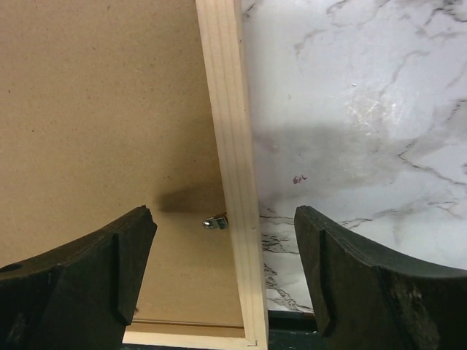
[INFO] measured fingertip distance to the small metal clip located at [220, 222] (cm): 1.0
